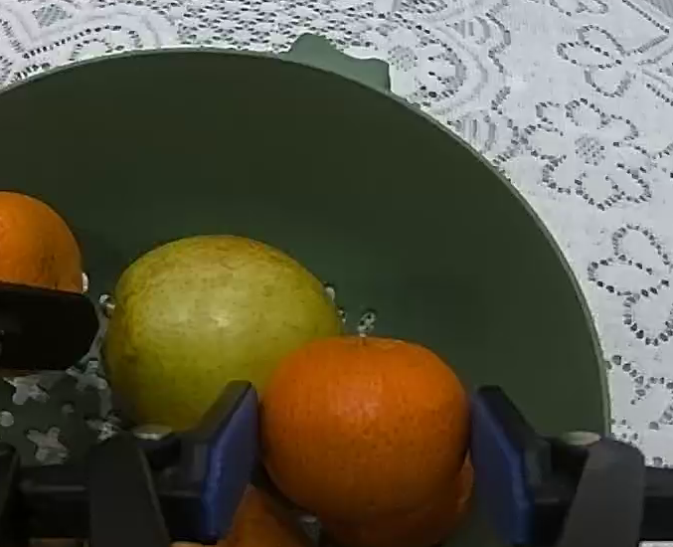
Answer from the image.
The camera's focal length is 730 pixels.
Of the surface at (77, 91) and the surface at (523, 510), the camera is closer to the surface at (523, 510).
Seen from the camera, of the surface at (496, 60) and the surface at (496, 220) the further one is the surface at (496, 60).
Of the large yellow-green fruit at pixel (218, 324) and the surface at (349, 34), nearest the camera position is the large yellow-green fruit at pixel (218, 324).
